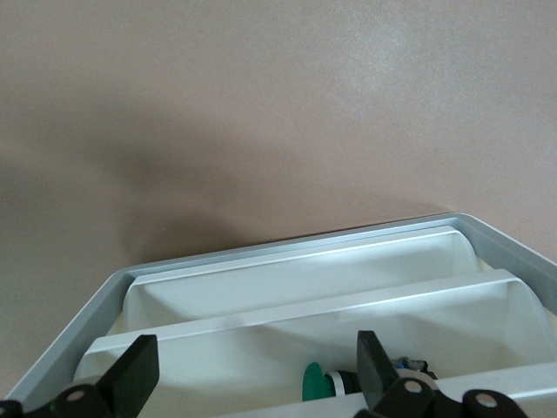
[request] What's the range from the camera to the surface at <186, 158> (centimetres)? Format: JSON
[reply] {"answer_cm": 24.8}
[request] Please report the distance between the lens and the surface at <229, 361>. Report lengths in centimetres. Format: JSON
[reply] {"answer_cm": 19.6}
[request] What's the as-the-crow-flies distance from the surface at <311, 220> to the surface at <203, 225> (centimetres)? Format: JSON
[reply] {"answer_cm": 8.5}
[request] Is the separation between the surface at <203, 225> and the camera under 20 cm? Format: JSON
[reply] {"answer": false}
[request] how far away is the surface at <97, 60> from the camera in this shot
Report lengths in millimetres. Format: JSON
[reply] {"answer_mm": 223}
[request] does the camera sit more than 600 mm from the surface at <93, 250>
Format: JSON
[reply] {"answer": false}
